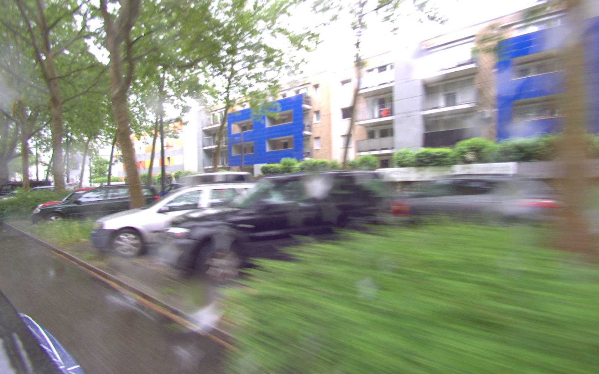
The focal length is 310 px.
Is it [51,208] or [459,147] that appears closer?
[51,208]

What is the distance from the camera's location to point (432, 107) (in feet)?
82.0

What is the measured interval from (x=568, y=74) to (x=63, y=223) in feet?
31.8

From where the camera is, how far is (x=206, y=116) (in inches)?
1790

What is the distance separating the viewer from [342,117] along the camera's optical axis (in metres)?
32.5

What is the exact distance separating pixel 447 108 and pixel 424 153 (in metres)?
6.22

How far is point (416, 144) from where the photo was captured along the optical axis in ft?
81.6

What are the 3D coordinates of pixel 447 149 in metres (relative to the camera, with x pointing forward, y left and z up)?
(20.18, -9.90, 2.28)

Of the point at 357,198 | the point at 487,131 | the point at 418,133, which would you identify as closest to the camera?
the point at 357,198

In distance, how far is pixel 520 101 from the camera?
71.4ft

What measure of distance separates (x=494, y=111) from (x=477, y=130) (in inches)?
192

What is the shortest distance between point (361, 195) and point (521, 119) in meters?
20.9

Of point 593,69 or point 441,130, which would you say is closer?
point 593,69

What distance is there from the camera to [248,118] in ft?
134

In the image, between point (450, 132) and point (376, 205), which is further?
point (450, 132)

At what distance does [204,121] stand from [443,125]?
32.7 m

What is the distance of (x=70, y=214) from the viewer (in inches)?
319

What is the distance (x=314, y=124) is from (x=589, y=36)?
3095 centimetres

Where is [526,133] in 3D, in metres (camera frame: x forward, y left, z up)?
(17.92, -13.36, 2.92)

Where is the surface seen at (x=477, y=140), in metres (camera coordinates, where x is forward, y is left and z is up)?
(19.35, -11.34, 2.73)

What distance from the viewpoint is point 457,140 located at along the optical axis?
787 inches

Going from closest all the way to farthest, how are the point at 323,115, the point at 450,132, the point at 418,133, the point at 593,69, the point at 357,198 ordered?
the point at 593,69 → the point at 357,198 → the point at 450,132 → the point at 418,133 → the point at 323,115

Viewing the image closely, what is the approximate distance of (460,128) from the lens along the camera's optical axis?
899 inches
